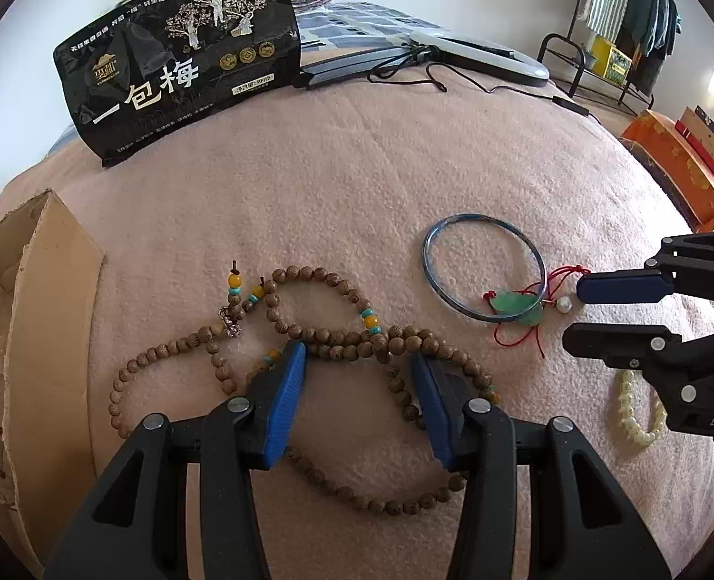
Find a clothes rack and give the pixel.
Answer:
(608, 28)

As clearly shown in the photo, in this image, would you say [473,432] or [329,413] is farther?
[329,413]

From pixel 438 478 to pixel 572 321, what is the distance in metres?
0.107

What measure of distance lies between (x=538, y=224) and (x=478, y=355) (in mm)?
102

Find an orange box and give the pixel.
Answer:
(674, 175)

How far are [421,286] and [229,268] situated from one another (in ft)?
0.313

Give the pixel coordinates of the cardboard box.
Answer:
(37, 318)

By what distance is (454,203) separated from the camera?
0.165m

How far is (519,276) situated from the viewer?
0.460 feet

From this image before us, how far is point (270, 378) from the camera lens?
94 mm

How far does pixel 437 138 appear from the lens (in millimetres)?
201

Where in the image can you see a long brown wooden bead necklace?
(337, 342)

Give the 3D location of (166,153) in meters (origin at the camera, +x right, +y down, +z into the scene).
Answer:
(-0.165, -0.116, 0.194)

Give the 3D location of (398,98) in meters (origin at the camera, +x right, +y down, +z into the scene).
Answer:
(0.040, -0.181, 0.235)

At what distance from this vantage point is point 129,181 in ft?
0.581

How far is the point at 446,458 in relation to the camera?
0.068 meters

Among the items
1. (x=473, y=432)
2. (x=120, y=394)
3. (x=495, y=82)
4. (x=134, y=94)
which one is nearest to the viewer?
(x=473, y=432)

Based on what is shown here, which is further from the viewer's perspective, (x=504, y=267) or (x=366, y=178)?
(x=366, y=178)

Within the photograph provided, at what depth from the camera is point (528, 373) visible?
0.378 ft

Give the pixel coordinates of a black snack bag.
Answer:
(184, 66)

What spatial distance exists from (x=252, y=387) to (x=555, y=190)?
23.4cm

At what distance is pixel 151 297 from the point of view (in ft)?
0.424
